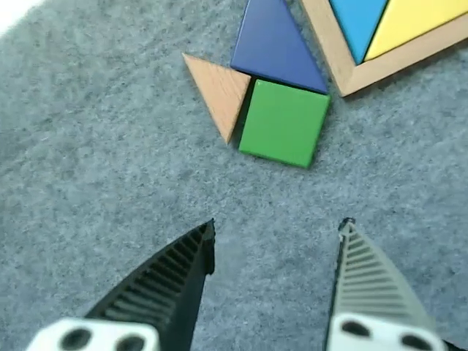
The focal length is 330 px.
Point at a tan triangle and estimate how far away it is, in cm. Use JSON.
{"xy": [220, 88], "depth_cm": 15.6}
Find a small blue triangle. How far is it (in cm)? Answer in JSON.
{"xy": [357, 22], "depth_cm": 14.2}
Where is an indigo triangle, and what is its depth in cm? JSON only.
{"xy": [274, 44], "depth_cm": 14.9}
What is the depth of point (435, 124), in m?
0.157
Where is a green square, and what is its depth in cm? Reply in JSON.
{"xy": [284, 123], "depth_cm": 15.6}
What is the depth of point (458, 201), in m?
0.164
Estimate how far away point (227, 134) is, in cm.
16.0
